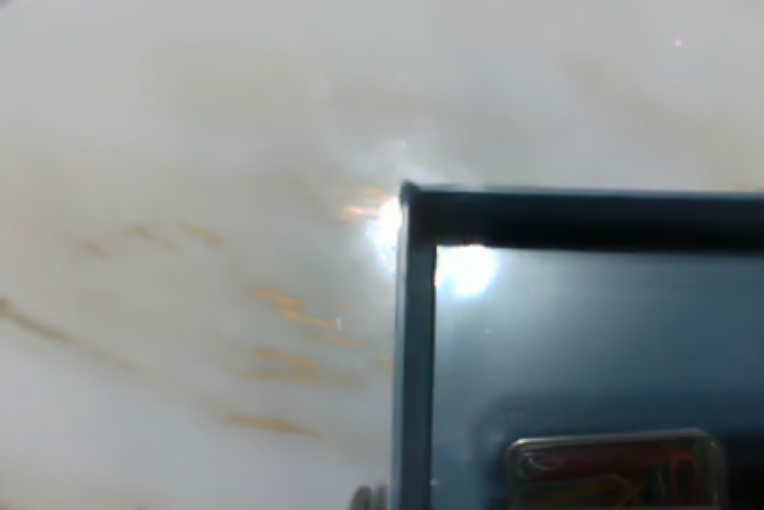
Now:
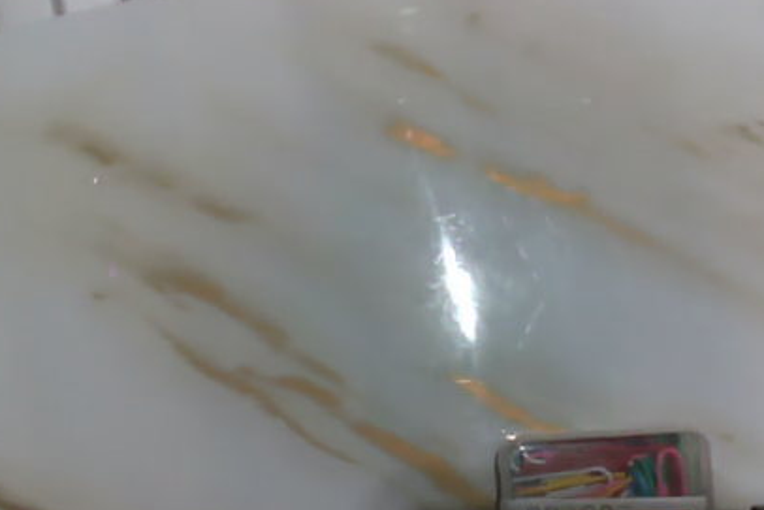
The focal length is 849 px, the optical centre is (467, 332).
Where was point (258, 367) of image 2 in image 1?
out of view
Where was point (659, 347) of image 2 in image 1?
[79, 431]
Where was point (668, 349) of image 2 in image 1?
[88, 432]
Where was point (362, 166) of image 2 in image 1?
out of view
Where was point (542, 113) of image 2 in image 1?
out of view
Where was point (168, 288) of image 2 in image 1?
out of view
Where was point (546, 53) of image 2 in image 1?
out of view
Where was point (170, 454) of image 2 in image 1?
out of view
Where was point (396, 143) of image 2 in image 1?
out of view
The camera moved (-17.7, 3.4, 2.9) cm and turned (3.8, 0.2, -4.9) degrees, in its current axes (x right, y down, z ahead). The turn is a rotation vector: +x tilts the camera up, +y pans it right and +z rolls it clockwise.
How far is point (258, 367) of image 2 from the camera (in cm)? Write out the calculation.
Match in image 1: out of view, so can't triangulate
Depth ~ 23.0 cm
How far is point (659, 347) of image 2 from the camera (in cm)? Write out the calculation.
Match in image 1: (79, 431)
Lens distortion: small
Corrected for the turn = (79, 431) rotated by (-3.8, -0.2, 4.9) degrees = (62, 455)
Shift in x = 62 - 659 = -597 px
Pixels from centre = 62 - 467 = -405 px
Depth = (focal length * move right - pixels from centre * move ahead) / shift = (849 * (-17.7) - (-405) * 2.9) / (-597) = (-15027.3 - (-1174.5)) / (-597) = -13852.8 / (-597) = 23.2 cm
